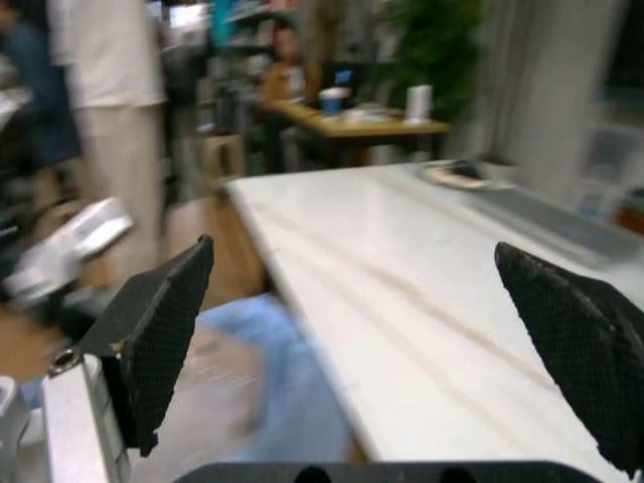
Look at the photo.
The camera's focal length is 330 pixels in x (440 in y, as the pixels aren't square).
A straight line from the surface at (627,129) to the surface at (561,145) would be 37 centimetres long.
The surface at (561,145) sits 230 centimetres from the camera.
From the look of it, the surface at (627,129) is 196 centimetres from the camera.
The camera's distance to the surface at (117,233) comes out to 35 centimetres.
